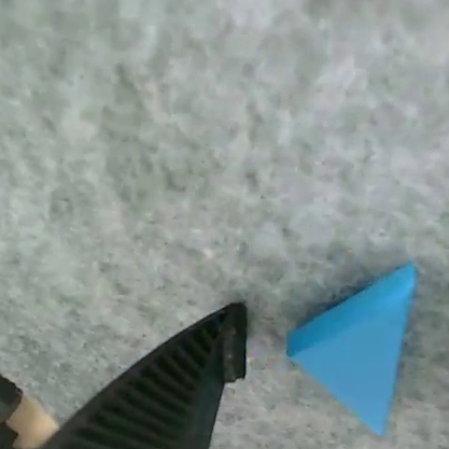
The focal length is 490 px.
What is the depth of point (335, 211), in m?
0.107
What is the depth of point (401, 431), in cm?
14.0
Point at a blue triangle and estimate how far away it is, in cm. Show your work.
Location: (347, 348)
Opposite edges: (296, 329), (400, 350)
Span in the image = √((400 − 296)² + (350 − 329)²) = 106 px
True span ≈ 2.6 cm
Distance from the camera = focal length × true span ÷ span in the image = 490 × 2.6 ÷ 106 = 12.0 cm
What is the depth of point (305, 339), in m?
0.121
